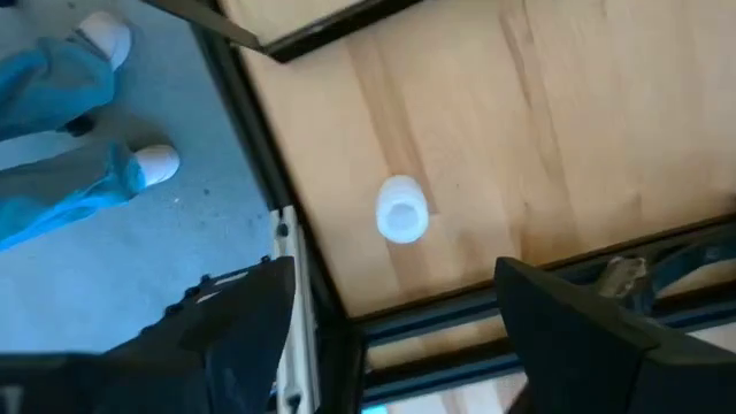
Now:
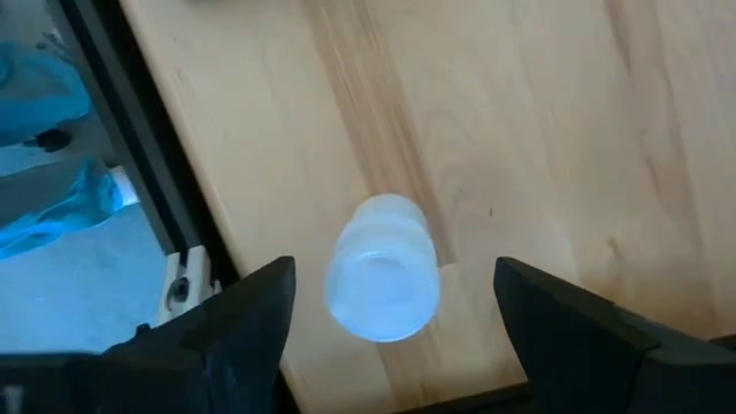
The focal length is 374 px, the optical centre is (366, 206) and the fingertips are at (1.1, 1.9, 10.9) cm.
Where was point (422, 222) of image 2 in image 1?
[420, 190]
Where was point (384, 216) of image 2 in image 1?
[399, 187]
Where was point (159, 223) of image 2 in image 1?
[265, 189]
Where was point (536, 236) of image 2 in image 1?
[482, 199]
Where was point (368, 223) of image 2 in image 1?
[394, 189]
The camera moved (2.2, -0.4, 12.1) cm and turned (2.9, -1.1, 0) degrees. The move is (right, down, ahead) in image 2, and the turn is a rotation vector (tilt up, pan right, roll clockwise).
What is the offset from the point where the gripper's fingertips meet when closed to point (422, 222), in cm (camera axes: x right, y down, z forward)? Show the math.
Match in image 1: (420, 190)
Lens distortion: small
With the camera's turn undone = (420, 190) rotated by (-2.9, 1.1, 0) degrees = (427, 209)
Parallax in y = 209 - 222 = -13 px
Pixels from centre = 209 - 206 = 3 px
Depth = (focal length * move down - pixels from centre * move ahead) / parallax = (374 * (-0.4) - 3 * 12.1) / (-13) = (-149.6 - 36.3) / (-13) = -185.9 / (-13) = 14.3 cm
Right of the camera = (x - centre x) * depth / focal length = (422 - 366) * 14.3 / 374 = 2.1 cm
Down from the camera = (y - centre y) * depth / focal length = (222 - 206) * 14.3 / 374 = 0.6 cm
Offset = (right, down, depth) - fingertips = (2.1, 0.6, 14.3) - (1.1, 1.9, 10.9) = (1.0, -1.3, 3.4) cm
If I closed now, would that point be between the fingertips? no
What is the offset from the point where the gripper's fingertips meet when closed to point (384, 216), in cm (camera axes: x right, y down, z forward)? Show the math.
Match in image 1: (399, 187)
Lens distortion: small, but there's too little parallax to triangulate reliably
Estimated depth: about 13.1 cm
Right of the camera = (x - centre x) * depth / focal length = (384 - 366) * 13.1 / 374 = 0.6 cm
Down from the camera = (y - centre y) * depth / focal length = (216 - 206) * 13.1 / 374 = 0.4 cm
Offset = (right, down, depth) - fingertips = (0.6, 0.4, 13.1) - (1.1, 1.9, 10.9) = (-0.5, -1.5, 2.2) cm
If I closed now, would that point be between the fingertips? no
